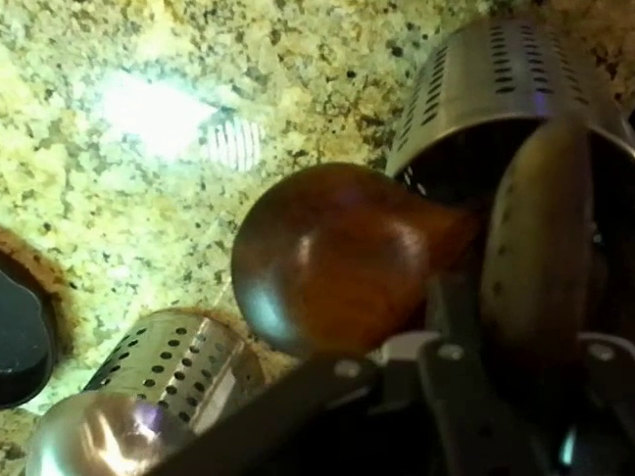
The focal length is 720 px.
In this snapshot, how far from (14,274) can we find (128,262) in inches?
3.19

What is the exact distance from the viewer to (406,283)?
24.3 cm

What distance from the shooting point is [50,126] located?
0.504 m

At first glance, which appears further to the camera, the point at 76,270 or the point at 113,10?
the point at 76,270

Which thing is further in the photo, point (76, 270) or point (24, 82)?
point (76, 270)

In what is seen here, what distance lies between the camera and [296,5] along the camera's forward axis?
43.4 cm

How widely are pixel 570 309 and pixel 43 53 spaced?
0.438m

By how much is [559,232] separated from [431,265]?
12.0 centimetres

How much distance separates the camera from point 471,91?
0.982ft

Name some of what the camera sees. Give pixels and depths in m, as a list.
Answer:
- canister (512, 75): 0.304 m
- round spoon (336, 258): 0.242 m

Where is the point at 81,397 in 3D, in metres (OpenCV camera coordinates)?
(-0.108, 0.074, 0.336)

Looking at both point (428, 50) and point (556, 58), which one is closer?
point (556, 58)

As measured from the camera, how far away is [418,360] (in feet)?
0.423

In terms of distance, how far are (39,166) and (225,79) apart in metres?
0.157

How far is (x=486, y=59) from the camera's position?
335 mm

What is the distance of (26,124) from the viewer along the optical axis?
0.506 m

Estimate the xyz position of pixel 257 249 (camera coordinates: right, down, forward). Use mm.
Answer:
(-21, 4, 255)

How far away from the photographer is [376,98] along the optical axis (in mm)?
450
